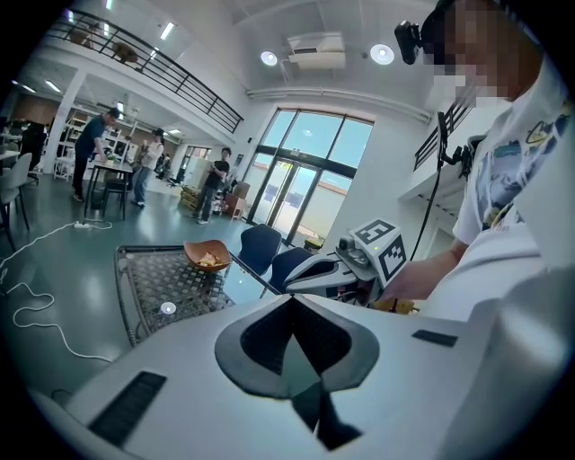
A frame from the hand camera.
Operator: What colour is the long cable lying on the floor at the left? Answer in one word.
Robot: White
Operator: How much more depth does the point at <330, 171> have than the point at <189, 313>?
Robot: The point at <330, 171> is 3.15 metres farther back.
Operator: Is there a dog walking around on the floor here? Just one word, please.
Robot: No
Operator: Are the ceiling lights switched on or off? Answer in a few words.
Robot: They are switched on
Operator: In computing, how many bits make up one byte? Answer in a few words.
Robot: Eight bits
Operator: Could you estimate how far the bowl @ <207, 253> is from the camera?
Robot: Approximately 0.64 metres.
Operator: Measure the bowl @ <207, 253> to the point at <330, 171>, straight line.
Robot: Around 3.69 metres, point to point.
